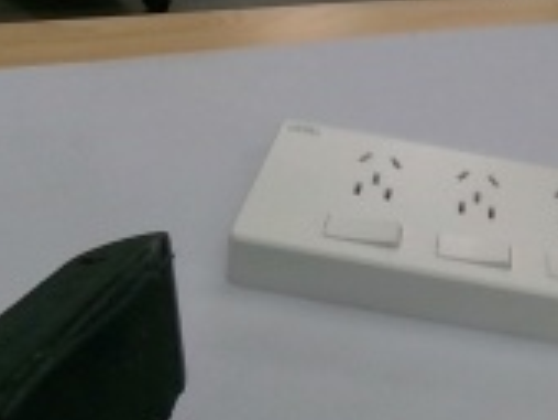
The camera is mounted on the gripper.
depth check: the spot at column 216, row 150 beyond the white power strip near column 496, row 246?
yes
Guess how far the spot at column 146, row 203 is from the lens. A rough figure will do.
around 33cm
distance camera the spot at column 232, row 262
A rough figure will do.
around 28cm
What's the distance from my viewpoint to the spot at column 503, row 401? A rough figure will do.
around 25cm
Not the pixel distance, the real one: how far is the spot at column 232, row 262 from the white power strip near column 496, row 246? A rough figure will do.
around 10cm
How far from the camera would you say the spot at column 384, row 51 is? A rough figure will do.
around 45cm
